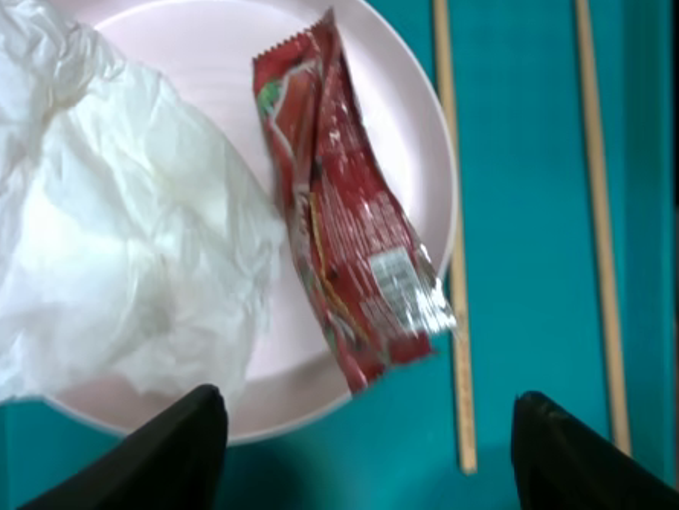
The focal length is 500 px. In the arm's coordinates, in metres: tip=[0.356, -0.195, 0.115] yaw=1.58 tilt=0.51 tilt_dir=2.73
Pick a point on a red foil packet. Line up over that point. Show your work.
Red foil packet: at (365, 271)
Spot straight below the gripper: (327, 349)
Gap right in the picture ≈ 0.019 m
Gap up in the picture ≈ 0.022 m
Picture right, in the arm's axes = (cos(yaw), sin(yaw)) = (cos(1.58), sin(1.58)) = (-0.009, 1.000)
Picture up, in the arm's axes = (-sin(yaw), cos(yaw)) = (-1.000, -0.009)
Move = gap right × picture right + gap up × picture up = 0.019 × (-0.009, 1.000) + 0.022 × (-1.000, -0.009) = (-0.022, 0.019) m
Target = tip + move = (0.356, -0.195) + (-0.022, 0.019) = (0.334, -0.176) m
Distance to move = √((-0.022)² + 0.019²) = 0.029 m
Lined up already (within 0.02 m)? 0.029 ≥ 0.02, so no
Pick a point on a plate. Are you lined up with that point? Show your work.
Plate: at (189, 14)
Spot straight below the gripper: (327, 349)
Gap right in the picture ≈ -0.048 m
Gap up in the picture ≈ 0.121 m
Picture right, in the arm's axes = (cos(yaw), sin(yaw)) = (cos(1.58), sin(1.58)) = (-0.009, 1.000)
Picture up, in the arm's axes = (-sin(yaw), cos(yaw)) = (-1.000, -0.009)
Move = gap right × picture right + gap up × picture up = -0.048 × (-0.009, 1.000) + 0.121 × (-1.000, -0.009) = (-0.121, -0.049) m
Target = tip + move = (0.356, -0.195) + (-0.121, -0.049) = (0.235, -0.244) m
Distance to move = √((-0.121)² + (-0.049)²) = 0.131 m
Lined up (within 0.02 m)? 0.131 ≥ 0.02, so no
